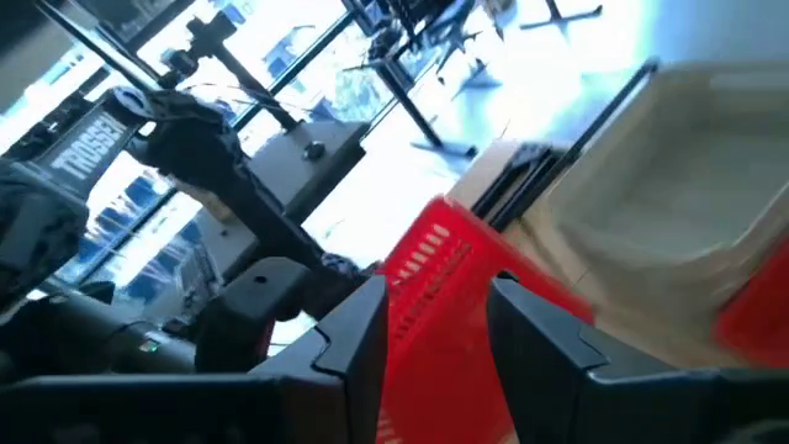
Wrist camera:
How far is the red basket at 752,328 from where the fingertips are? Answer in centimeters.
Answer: Approx. 29.7 centimeters
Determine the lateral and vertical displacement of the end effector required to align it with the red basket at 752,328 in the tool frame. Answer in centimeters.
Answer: 23.6 centimeters to the right / 11.2 centimeters down
